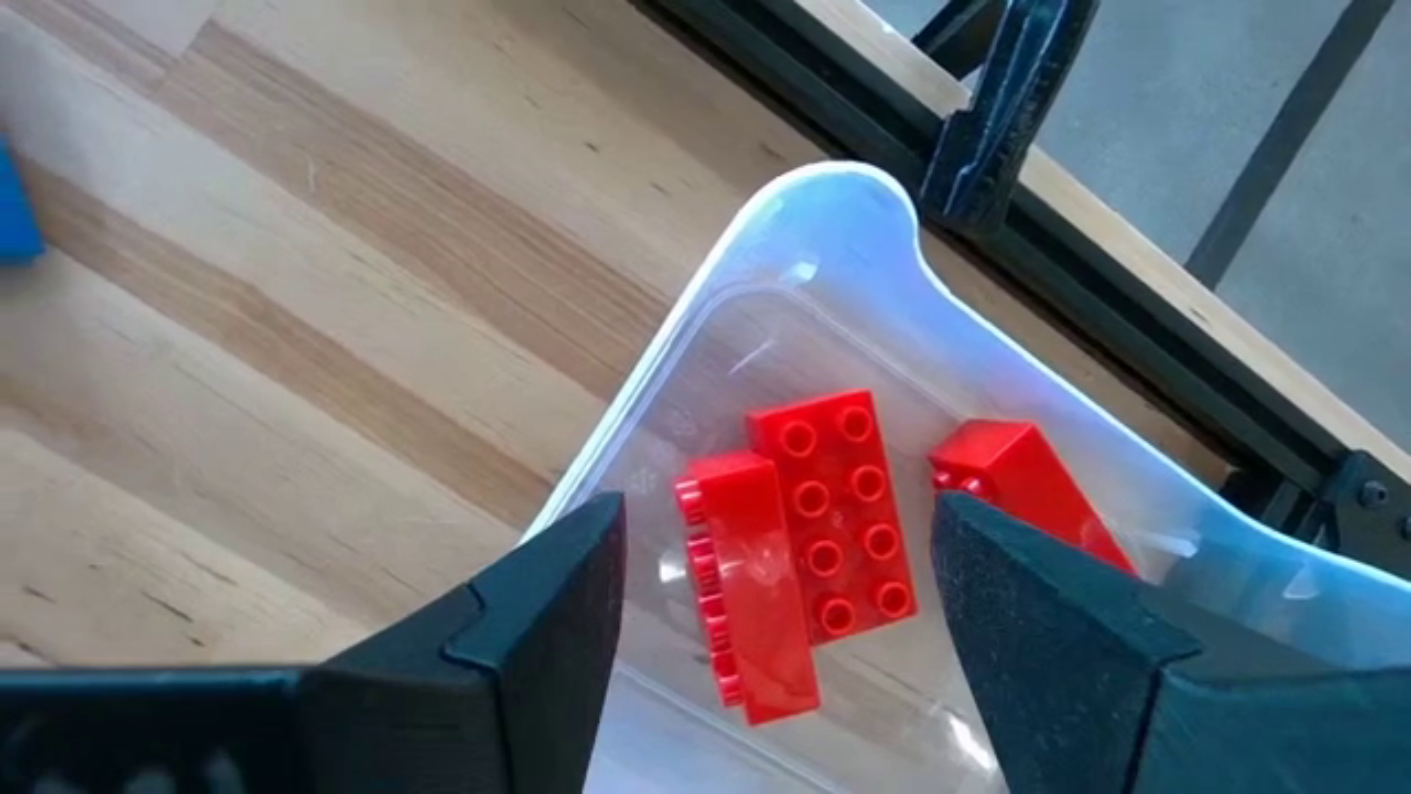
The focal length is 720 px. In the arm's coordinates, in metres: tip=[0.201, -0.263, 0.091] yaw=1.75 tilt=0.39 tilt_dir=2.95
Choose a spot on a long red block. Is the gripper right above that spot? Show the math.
Long red block: pixel (821, 433)
Spot straight below the gripper: (722, 475)
Error right in the image ≈ 0.027 m
Error up in the image ≈ 0.010 m
Image right, in the arm's axes = (cos(yaw), sin(yaw)) = (cos(1.75), sin(1.75)) = (-0.178, 0.984)
Image up, in the arm's axes = (-sin(yaw), cos(yaw)) = (-0.984, -0.178)
Move = error right * image right + error up * image up = 0.027 * (-0.178, 0.984) + 0.010 * (-0.984, -0.178) = (-0.015, 0.025) m
New position = tip + move = (0.201, -0.263) + (-0.015, 0.025) = (0.186, -0.238) m
Length of the move = sqrt((-0.015)^2 + 0.025^2) = 0.029 m
Lined up (within 0.02 m)? 0.029 >= 0.02, so no
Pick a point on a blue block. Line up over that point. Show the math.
Blue block: pixel (23, 243)
Spot straight below the gripper: (722, 475)
Error right in the image ≈ -0.168 m
Error up in the image ≈ 0.056 m
Image right, in the arm's axes = (cos(yaw), sin(yaw)) = (cos(1.75), sin(1.75)) = (-0.178, 0.984)
Image up, in the arm's axes = (-sin(yaw), cos(yaw)) = (-0.984, -0.178)
Move = error right * image right + error up * image up = -0.168 * (-0.178, 0.984) + 0.056 * (-0.984, -0.178) = (-0.025, -0.175) m
New position = tip + move = (0.201, -0.263) + (-0.025, -0.175) = (0.176, -0.438) m
Length of the move = sqrt((-0.025)^2 + (-0.175)^2) = 0.177 m
Lined up before moving (within 0.02 m)? 0.177 >= 0.02, so no
